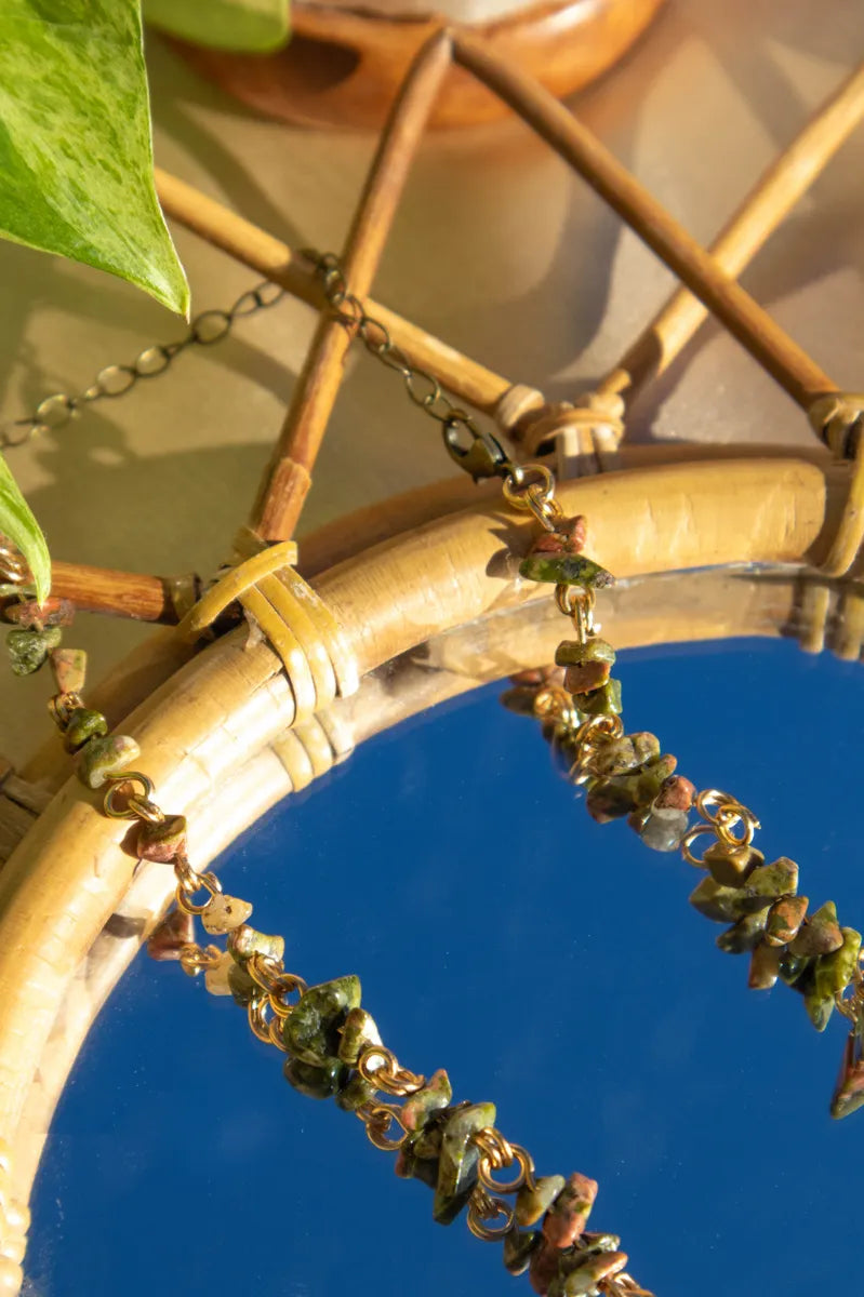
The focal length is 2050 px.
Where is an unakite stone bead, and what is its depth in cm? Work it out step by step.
Location: (460, 1157)
Opposite edges: (440, 1221), (475, 1104)
Apparent span = sqrt((475 - 440)**2 + (1221 - 1104)**2) = 122 px
Physical span ~ 1.7 cm
Depth = focal length * physical span / apparent span = 2050 * 1.7 / 122 = 28.6 cm
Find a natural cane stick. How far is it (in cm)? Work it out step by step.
Location: (357, 272)
Opposite edges: (267, 537), (442, 31)
Apparent span = sqrt((442 - 267)**2 + (537 - 31)**2) = 535 px
Physical span ~ 8.8 cm
Depth = focal length * physical span / apparent span = 2050 * 8.8 / 535 = 33.7 cm
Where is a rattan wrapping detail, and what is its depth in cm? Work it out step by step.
Location: (284, 625)
Opposite edges: (231, 569), (349, 693)
Apparent span = sqrt((349 - 231)**2 + (693 - 569)**2) = 171 px
Physical span ~ 2.5 cm
Depth = focal length * physical span / apparent span = 2050 * 2.5 / 171 = 30.0 cm
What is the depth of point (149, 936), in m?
0.30
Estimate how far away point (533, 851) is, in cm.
32.2
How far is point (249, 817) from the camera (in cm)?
31.6
